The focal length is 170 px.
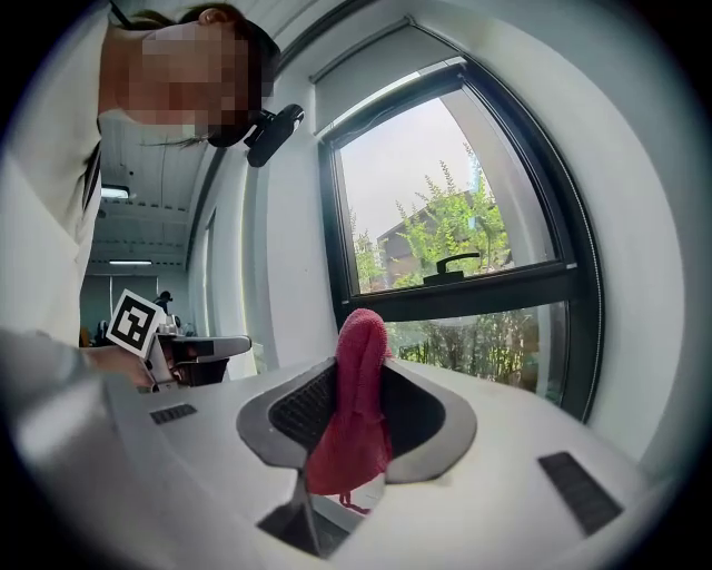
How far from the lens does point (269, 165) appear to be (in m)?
0.442

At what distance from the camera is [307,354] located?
45.6 cm

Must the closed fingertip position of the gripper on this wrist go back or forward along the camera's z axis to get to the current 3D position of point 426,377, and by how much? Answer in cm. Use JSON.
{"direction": "back", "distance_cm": 3.6}

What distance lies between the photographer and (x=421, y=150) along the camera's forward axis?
553 millimetres

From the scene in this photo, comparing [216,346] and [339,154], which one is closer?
[216,346]

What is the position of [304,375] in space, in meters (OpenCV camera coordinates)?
(-0.028, 0.048, 0.075)

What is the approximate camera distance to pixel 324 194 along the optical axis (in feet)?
2.113

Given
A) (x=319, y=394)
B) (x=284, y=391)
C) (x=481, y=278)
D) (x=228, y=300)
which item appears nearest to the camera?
(x=284, y=391)

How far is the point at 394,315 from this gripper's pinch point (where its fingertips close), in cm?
43.0

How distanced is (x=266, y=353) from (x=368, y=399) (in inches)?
17.11

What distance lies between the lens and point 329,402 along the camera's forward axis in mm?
88

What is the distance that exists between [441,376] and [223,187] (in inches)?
68.62

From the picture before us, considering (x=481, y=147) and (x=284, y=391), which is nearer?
(x=284, y=391)

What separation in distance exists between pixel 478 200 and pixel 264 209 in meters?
0.686

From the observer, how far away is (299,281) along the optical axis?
49.0 cm

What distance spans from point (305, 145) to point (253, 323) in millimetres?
1041

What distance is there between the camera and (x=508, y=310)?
0.342m

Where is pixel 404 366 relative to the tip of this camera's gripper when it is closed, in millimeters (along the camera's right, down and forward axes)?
(32, -5, -21)

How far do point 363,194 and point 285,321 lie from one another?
59.4 cm

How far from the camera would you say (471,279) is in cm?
38.8

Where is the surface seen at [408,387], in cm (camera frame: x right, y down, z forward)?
(2.4, 5.2, 7.2)

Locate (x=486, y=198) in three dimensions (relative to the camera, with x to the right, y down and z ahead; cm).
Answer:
(42.9, -27.5, 45.5)

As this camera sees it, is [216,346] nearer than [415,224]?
Yes

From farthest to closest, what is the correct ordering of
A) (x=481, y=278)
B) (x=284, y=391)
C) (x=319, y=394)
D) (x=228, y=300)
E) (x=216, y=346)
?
(x=228, y=300) → (x=481, y=278) → (x=216, y=346) → (x=319, y=394) → (x=284, y=391)

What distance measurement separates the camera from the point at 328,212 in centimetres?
63.4

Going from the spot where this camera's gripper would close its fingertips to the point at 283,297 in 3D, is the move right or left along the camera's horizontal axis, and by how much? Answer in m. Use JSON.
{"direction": "left", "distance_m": 0.200}
